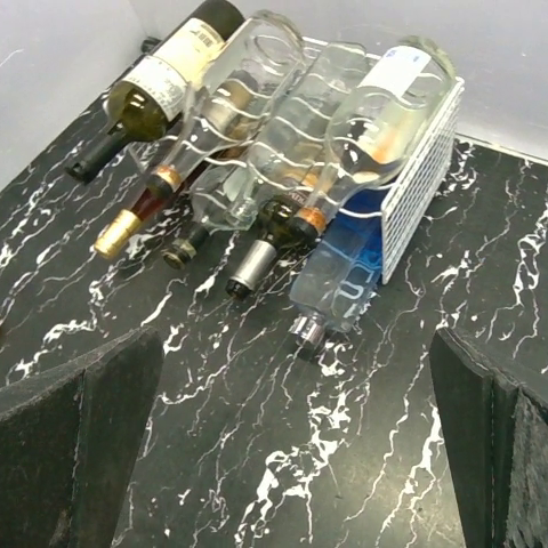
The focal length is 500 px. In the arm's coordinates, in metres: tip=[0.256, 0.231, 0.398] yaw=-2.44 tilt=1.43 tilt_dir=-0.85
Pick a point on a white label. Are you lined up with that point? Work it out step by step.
White label: at (404, 62)
Going straight down, the gripper lands at: (359, 508)
Offset right in the picture ≈ 0.074 m
Offset up in the picture ≈ 0.385 m
Picture right, in the arm's axes = (cos(yaw), sin(yaw)) = (cos(-2.44), sin(-2.44)) = (-0.764, -0.645)
Picture up, in the arm's axes = (-sin(yaw), cos(yaw)) = (0.645, -0.764)
Move = offset right · picture right + offset up · picture up = 0.074 · (-0.764, -0.645) + 0.385 · (0.645, -0.764) = (0.192, -0.342) m
New position = tip + move = (0.256, 0.231) + (0.192, -0.342) = (0.448, -0.111) m
Distance to move = √(0.192² + (-0.342)²) = 0.392 m
Lined up (within 0.02 m)? 0.392 ≥ 0.02, so no
